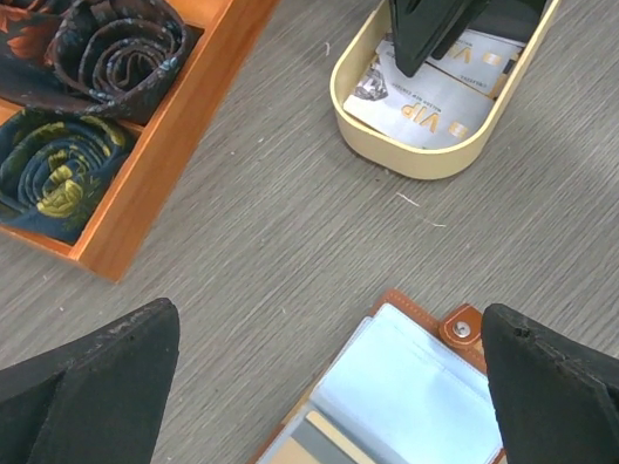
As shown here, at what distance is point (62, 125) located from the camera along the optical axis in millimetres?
328

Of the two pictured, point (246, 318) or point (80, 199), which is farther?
point (246, 318)

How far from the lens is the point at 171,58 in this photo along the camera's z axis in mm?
305

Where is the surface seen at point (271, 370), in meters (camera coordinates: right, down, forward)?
(-0.022, 0.082, 0.298)

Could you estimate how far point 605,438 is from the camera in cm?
7.7

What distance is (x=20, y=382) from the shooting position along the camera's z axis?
3.42 inches

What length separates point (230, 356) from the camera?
305mm

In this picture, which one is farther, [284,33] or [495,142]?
[284,33]

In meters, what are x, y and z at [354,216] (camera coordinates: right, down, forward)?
(0.030, -0.010, 0.326)

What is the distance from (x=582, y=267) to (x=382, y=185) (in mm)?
131

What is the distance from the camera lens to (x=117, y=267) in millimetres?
329

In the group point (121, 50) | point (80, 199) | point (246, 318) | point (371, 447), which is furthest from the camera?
point (121, 50)

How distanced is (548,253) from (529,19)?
0.164 meters

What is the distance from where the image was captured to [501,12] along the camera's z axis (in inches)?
13.62

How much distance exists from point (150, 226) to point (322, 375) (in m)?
0.154

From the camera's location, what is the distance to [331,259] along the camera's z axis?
0.318 meters

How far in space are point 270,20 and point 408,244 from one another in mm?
212

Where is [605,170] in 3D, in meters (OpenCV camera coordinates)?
(0.187, -0.039, 0.310)

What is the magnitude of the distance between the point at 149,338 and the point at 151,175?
0.721 feet

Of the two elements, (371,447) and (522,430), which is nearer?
(522,430)

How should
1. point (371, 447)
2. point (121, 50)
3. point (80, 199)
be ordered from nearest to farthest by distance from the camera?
point (371, 447) → point (80, 199) → point (121, 50)

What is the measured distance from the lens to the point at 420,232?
1.032ft

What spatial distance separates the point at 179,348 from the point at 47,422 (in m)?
0.236
